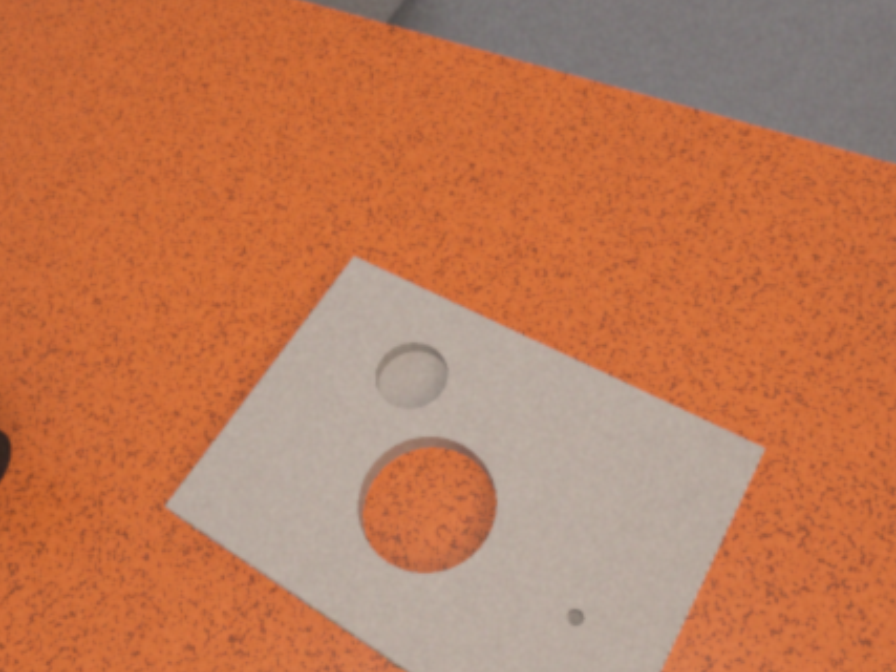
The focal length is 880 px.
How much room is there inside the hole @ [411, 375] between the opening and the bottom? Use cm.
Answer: 0.7 cm
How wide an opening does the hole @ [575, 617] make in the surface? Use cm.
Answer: 0.5 cm
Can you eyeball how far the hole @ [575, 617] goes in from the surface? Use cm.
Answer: 0.4 cm
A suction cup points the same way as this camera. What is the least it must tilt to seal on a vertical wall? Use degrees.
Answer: 60 degrees
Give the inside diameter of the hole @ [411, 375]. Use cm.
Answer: 2.5 cm
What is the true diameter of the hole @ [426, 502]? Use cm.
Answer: 4.4 cm
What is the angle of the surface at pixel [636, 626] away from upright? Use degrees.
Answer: 90 degrees
